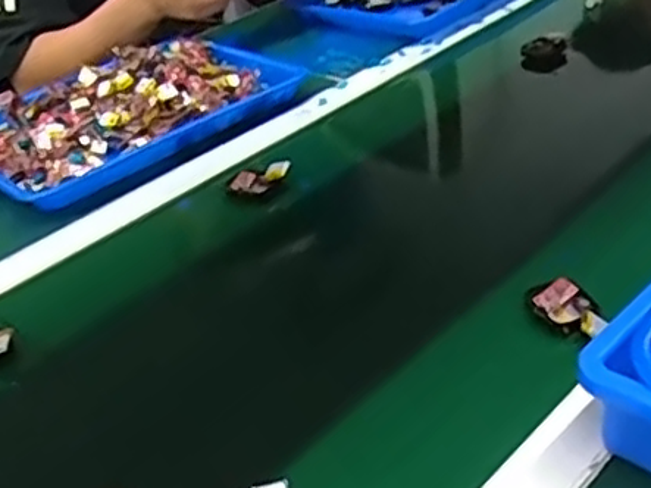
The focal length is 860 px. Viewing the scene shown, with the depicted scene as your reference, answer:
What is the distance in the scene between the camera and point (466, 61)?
2395mm

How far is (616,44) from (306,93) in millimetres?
1169

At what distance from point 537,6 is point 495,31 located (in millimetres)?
66

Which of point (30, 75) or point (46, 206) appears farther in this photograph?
point (30, 75)

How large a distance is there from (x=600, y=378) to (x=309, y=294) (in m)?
2.25

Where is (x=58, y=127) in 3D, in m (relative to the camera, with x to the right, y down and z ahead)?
(-0.267, -0.117, 0.866)

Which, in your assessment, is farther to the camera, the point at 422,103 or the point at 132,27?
the point at 422,103

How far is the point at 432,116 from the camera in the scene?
8.265 feet

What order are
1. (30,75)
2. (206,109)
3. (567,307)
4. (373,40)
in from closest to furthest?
(567,307) < (206,109) < (373,40) < (30,75)

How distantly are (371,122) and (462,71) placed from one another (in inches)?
14.02

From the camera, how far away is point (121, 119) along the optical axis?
2.870ft

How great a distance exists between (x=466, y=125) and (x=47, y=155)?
6.096 ft

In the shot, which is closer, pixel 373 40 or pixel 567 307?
pixel 567 307

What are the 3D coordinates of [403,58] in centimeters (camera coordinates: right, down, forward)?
(8.7, -20.8, 96.6)

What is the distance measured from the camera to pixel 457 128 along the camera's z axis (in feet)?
8.26

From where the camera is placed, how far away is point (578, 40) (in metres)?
1.84

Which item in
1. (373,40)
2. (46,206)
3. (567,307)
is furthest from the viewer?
(373,40)

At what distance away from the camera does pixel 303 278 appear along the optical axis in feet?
8.73

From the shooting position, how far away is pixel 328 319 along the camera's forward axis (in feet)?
8.81

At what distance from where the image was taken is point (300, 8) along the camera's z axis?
1127 millimetres

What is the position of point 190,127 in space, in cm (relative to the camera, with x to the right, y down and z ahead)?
(-13.1, -11.3, 83.7)

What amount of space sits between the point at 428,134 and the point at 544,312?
206.5 centimetres

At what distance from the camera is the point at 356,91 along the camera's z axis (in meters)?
0.92
